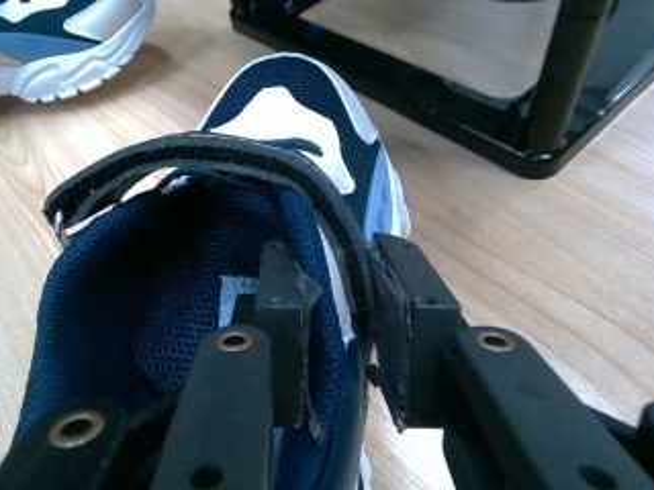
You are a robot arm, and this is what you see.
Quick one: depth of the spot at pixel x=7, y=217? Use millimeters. 258
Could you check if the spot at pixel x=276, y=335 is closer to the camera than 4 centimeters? No
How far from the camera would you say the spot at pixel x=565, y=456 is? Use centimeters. 5
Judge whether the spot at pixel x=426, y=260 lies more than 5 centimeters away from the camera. Yes
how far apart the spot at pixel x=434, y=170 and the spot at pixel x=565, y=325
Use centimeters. 10
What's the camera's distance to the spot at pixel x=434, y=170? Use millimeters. 232
